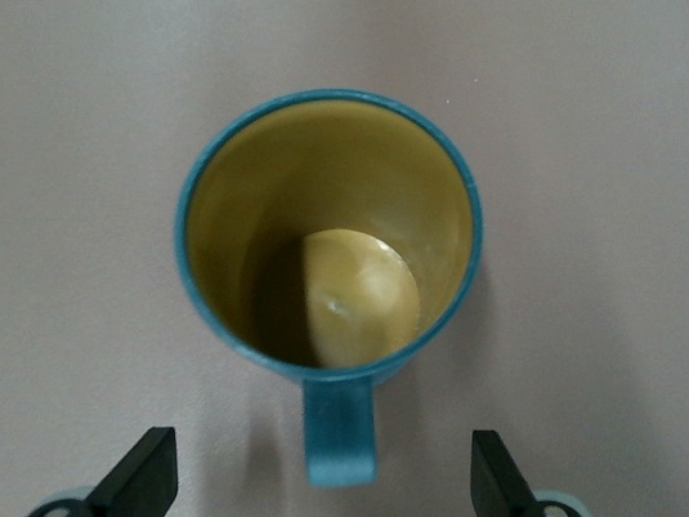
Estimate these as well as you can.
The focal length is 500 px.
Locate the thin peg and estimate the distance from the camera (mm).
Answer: no thin peg visible
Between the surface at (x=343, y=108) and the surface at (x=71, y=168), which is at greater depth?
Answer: the surface at (x=71, y=168)
